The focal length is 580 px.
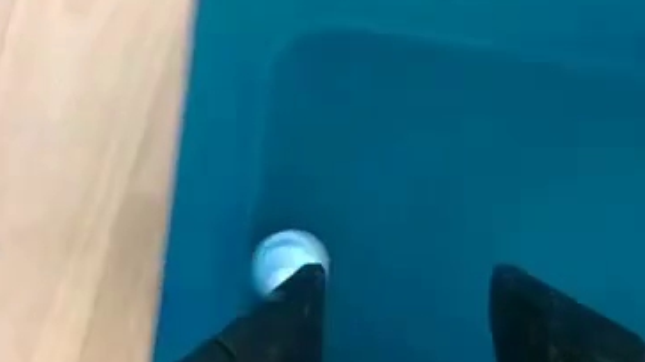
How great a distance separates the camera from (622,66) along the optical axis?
177mm

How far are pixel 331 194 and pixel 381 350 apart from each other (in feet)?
0.167

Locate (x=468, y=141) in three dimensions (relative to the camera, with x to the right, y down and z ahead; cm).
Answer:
(4.5, -1.2, 17.6)

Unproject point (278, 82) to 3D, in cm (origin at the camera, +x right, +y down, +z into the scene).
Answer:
(-1.3, -2.9, 17.4)

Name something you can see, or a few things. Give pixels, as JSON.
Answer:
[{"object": "teal tray", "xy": [210, 158]}]

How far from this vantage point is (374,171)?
0.175m

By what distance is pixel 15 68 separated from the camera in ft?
0.571

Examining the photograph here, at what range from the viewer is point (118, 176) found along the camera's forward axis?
175 mm

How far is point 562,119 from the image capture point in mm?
177

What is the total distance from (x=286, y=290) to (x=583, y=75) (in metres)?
0.132

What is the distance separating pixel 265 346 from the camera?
0.072 meters

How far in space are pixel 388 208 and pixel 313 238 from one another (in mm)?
25

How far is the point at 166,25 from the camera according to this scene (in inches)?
6.90

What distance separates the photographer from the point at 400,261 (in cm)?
17.6

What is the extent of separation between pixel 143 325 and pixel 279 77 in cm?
8.6
